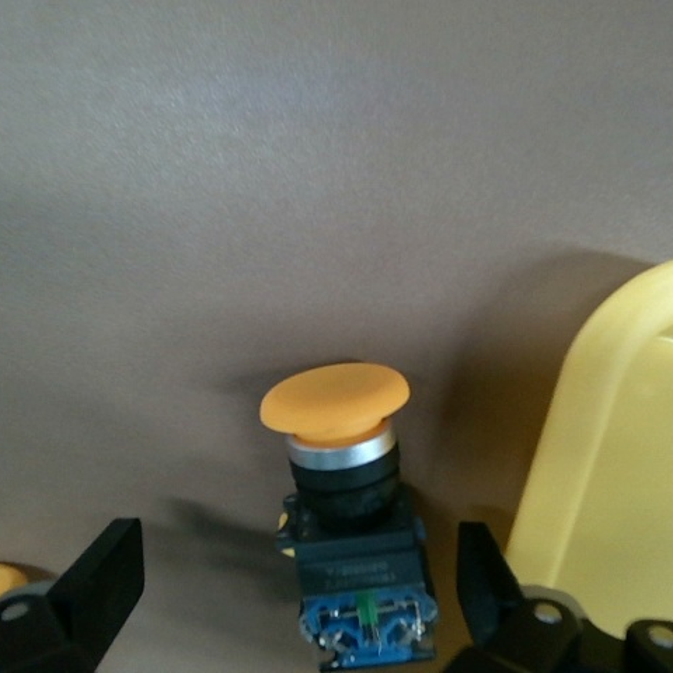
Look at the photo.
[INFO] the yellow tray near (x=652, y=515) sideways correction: right 10.4 cm
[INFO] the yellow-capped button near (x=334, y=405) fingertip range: 5.4 cm
